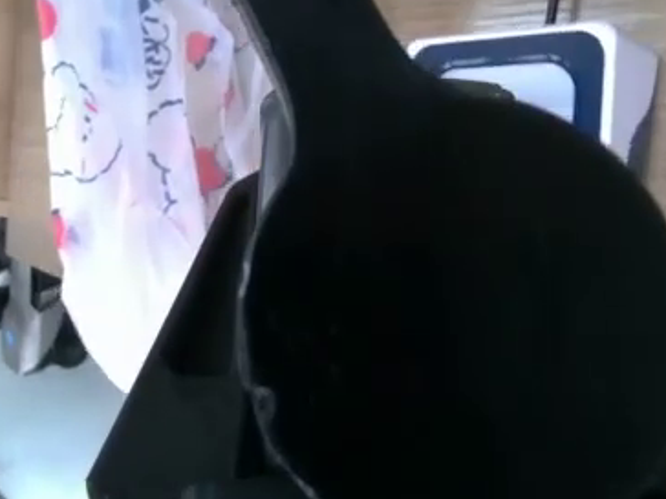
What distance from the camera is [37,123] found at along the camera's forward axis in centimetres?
68.9

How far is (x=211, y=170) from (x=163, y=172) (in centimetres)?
3.6

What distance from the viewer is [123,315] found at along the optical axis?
0.383 m

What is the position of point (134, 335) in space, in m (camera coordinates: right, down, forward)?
(-0.128, 0.055, 0.383)

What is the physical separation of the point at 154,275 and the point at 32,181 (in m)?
0.390

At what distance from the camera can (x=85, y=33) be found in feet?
1.230

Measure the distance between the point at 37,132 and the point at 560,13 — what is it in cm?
60.7

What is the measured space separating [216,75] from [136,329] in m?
0.197

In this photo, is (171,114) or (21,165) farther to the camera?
(21,165)

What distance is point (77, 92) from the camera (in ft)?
1.239

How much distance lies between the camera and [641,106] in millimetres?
255

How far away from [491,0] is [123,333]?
0.970 feet

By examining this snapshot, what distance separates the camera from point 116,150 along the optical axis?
15.75 inches

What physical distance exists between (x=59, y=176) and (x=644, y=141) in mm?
340

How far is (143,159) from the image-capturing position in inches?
16.35

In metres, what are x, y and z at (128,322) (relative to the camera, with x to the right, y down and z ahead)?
(-0.132, 0.047, 0.383)

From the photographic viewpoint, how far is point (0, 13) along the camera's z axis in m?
0.670

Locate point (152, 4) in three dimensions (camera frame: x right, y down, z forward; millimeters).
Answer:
(-128, -174, 411)

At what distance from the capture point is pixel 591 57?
226 millimetres
